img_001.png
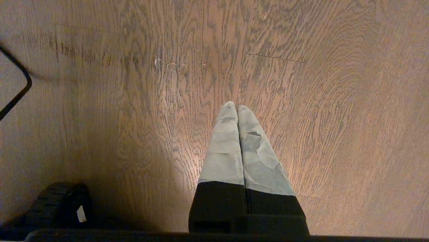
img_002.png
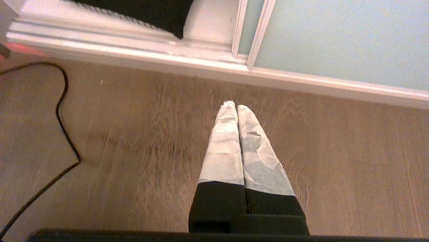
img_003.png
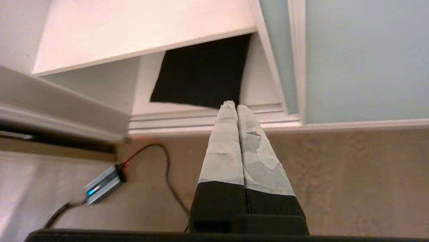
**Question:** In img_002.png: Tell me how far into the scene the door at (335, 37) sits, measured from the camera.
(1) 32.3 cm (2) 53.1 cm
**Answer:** (2) 53.1 cm

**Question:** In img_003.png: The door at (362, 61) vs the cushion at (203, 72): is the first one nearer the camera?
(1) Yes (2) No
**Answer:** (1) Yes

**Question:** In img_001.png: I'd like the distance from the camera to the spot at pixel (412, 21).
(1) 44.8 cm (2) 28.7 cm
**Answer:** (1) 44.8 cm

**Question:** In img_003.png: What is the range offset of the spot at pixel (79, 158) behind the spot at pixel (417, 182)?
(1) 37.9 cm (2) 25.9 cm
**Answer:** (2) 25.9 cm

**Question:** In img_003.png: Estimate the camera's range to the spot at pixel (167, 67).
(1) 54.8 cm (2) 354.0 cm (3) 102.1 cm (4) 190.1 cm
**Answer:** (3) 102.1 cm

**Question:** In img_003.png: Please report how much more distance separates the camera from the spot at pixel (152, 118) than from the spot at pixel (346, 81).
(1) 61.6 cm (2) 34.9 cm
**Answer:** (1) 61.6 cm

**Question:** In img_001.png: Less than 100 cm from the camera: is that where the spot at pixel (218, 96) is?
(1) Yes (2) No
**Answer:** (1) Yes

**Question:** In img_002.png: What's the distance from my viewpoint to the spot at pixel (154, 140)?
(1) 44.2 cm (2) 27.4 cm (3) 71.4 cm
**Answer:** (3) 71.4 cm

